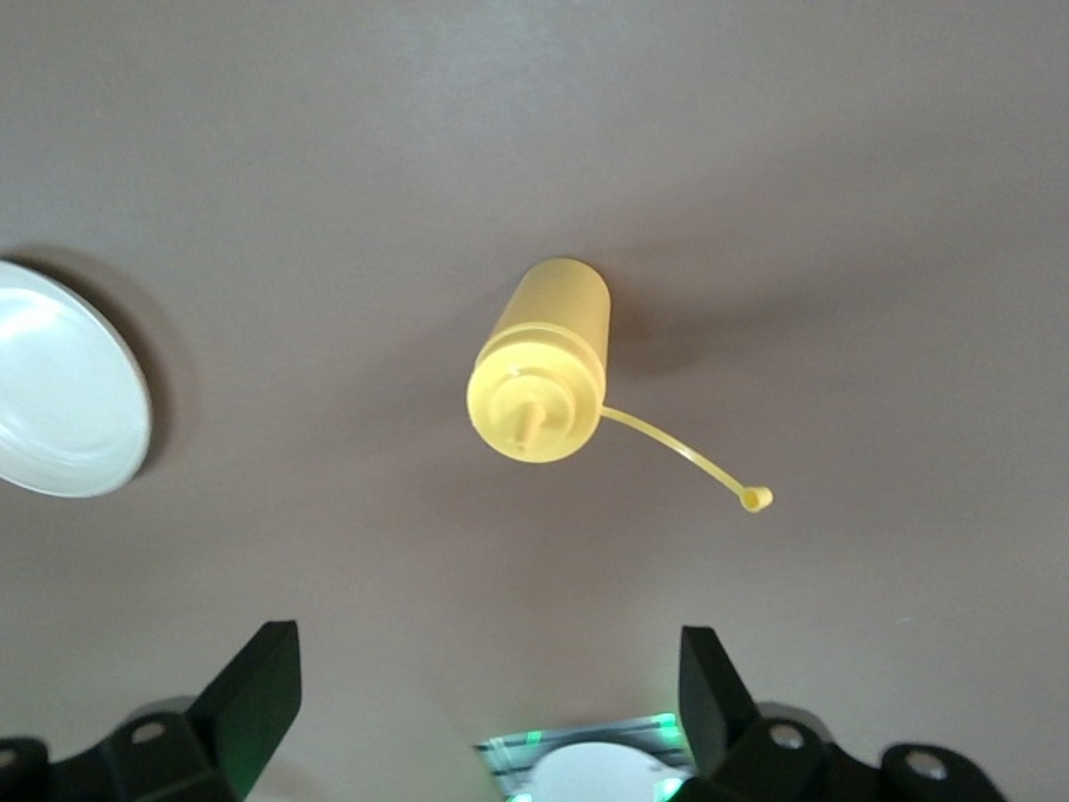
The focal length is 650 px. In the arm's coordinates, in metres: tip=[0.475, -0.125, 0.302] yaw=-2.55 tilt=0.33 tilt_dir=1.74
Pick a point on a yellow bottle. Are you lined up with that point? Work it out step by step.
Yellow bottle: at (537, 388)
Where the gripper would land: (552, 416)
Error right in the image ≈ -0.007 m
Error up in the image ≈ 0.013 m
Image right, in the arm's axes = (cos(yaw), sin(yaw)) = (cos(-2.55), sin(-2.55)) = (-0.830, -0.558)
Image up, in the arm's axes = (-sin(yaw), cos(yaw)) = (0.558, -0.830)
Move = error right * image right + error up * image up = -0.007 * (-0.830, -0.558) + 0.013 * (0.558, -0.830) = (0.013, -0.007) m
Target = tip + move = (0.475, -0.125) + (0.013, -0.007) = (0.488, -0.132) m
Distance to move = sqrt(0.013^2 + (-0.007)^2) = 0.015 m
Lined up (within 0.02 m)? 0.015 < 0.02, so yes
